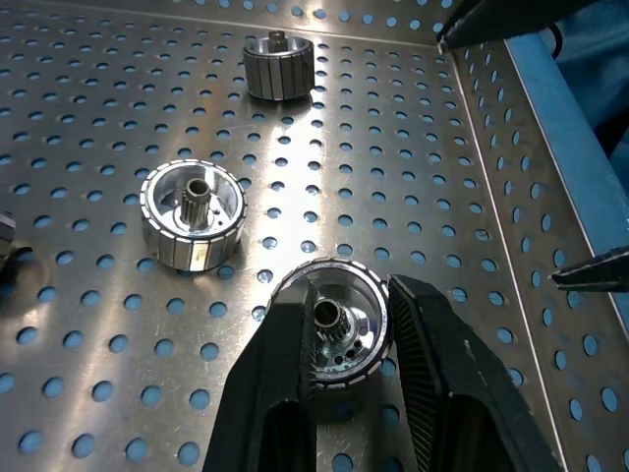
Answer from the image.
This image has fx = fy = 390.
I want to know how far pixel [546, 236] is from the camera.
A) 3 inches
B) 6 inches
C) 2 inches
D) 10 inches
Answer:
B)
distance camera pixel [140, 38]
A) 2 inches
B) 9 inches
C) 1 inch
D) 4 inches
Answer:
B)
How far into the scene is pixel [148, 77], counting from the camera?
A) 8 inches
B) 16 inches
Answer:
A)
I'd like the distance from the camera to pixel [62, 54].
A) 8 inches
B) 5 inches
Answer:
A)
How far back from the lens is pixel [612, 317]?
A) 8 inches
B) 5 inches
Answer:
B)
I'm trying to tell which is farther from the camera, pixel [318, 212] or pixel [101, 282].
A) pixel [101, 282]
B) pixel [318, 212]
Answer:
B)
Estimate the true distance between pixel [101, 282] and pixel [148, 77].
A) 8 inches
B) 5 inches
Answer:
B)
